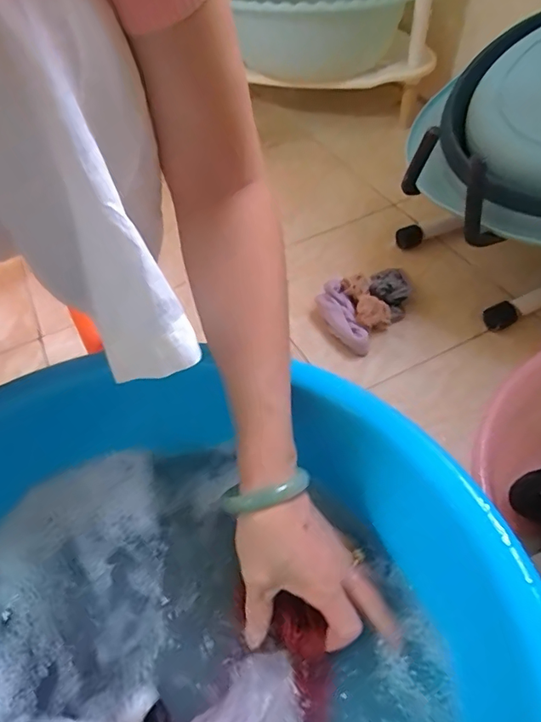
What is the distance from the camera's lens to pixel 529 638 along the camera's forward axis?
0.271 meters

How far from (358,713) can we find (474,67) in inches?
28.08

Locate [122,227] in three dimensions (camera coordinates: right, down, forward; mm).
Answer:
(-75, -68, 251)

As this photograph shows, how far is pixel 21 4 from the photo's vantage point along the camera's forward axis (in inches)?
7.61

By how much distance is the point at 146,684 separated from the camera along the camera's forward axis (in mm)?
354

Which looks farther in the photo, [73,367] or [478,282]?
[478,282]

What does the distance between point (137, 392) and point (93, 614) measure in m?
0.194

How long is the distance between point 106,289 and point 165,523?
23.8cm

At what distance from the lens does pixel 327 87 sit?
3.483ft

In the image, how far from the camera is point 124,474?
0.460m

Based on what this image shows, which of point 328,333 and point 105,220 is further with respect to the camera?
point 328,333

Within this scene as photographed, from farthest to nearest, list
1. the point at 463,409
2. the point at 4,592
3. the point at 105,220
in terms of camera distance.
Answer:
the point at 463,409
the point at 4,592
the point at 105,220

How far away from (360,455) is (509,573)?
131 mm

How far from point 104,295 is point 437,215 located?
63.6cm

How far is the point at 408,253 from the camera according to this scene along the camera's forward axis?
754mm

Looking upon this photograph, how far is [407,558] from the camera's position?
383 mm

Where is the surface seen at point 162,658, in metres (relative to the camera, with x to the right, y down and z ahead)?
(-0.081, 0.221, 0.368)

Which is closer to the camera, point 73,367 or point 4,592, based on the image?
point 4,592

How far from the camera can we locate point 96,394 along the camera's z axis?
0.482m

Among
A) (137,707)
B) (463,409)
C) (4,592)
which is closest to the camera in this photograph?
(137,707)

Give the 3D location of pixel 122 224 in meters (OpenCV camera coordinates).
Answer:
(-0.075, -0.069, 0.250)

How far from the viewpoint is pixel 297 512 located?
1.131ft

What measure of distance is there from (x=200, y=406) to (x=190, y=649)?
7.99 inches
